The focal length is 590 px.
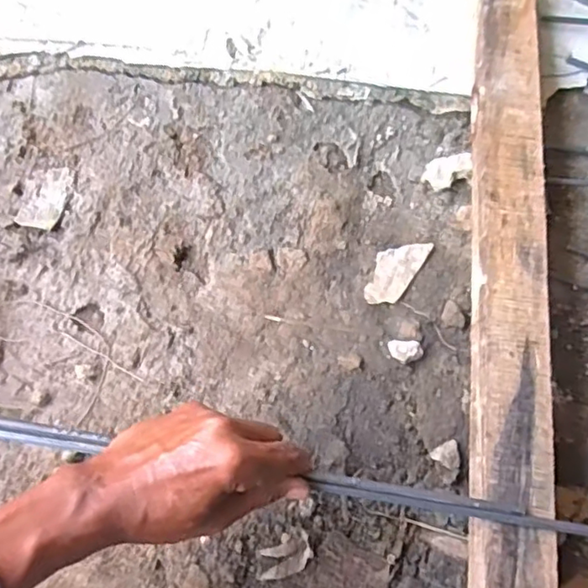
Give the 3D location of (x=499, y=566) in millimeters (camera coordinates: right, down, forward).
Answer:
(145, 193, 420)

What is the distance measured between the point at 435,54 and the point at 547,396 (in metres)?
0.37

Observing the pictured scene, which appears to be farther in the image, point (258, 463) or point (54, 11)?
point (54, 11)

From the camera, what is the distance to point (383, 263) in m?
0.57

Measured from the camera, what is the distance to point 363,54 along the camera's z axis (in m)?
0.61

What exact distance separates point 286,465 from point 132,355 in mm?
223

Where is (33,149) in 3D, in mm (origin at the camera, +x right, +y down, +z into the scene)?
(-254, -140, 579)

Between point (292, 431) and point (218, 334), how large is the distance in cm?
11.4

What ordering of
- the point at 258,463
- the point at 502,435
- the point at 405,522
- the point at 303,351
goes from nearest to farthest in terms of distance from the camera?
the point at 258,463
the point at 502,435
the point at 405,522
the point at 303,351

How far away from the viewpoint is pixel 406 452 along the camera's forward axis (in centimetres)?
52.2

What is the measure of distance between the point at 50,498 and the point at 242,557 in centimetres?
19.0

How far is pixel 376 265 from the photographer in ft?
1.88

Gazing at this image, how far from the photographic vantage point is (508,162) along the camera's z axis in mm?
532

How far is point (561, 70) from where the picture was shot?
24.89 inches

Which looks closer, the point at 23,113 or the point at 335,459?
the point at 335,459

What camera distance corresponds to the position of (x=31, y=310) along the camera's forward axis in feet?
1.86

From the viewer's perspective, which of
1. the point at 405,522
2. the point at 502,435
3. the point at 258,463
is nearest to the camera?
the point at 258,463

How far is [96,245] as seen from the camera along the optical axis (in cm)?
56.9

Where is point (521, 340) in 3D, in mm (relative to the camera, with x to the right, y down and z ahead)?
(183, 37, 477)

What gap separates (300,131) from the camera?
1.947ft

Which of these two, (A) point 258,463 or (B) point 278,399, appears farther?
(B) point 278,399

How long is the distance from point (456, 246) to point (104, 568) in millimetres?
424

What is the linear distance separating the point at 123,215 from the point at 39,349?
0.486 ft
